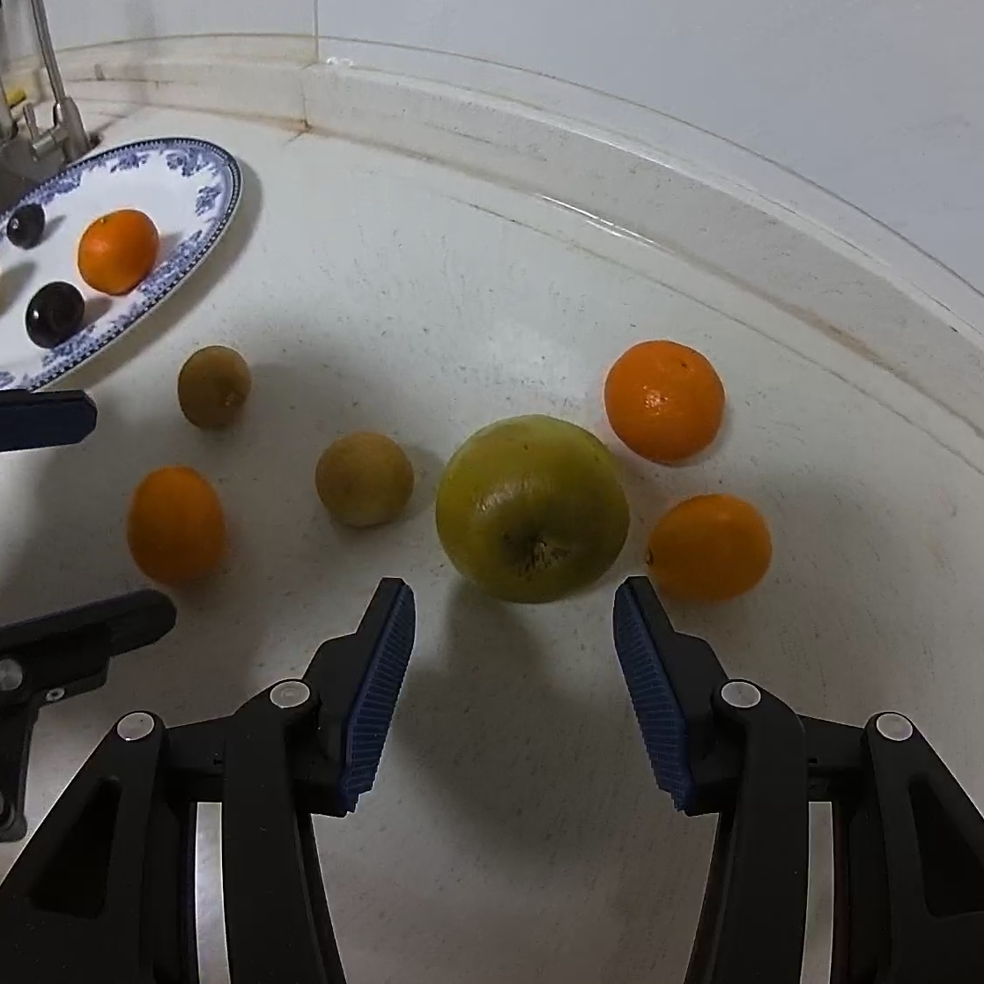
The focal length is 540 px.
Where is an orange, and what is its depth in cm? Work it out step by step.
Pixel: (664, 397)
Edge pixels: (664, 340), (664, 462)
Size in pixels = 462 - 340 = 122 px
Physical size: about 3.9 cm
Depth = focal length * physical size / size in pixels = 540 * 3.9 / 122 = 17.3 cm
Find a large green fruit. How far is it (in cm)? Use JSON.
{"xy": [532, 505], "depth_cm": 12.1}
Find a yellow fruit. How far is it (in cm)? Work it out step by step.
Pixel: (361, 472)
Edge pixels: (349, 434), (379, 524)
Size in pixels = sqrt((379 - 349)^2 + (524 - 434)^2) = 95 px
Physical size: about 2.6 cm
Depth = focal length * physical size / size in pixels = 540 * 2.6 / 95 = 14.8 cm
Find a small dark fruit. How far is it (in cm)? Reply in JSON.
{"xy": [57, 309], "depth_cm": 16.2}
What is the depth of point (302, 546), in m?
0.151
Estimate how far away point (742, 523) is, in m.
0.141
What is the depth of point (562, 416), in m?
0.188
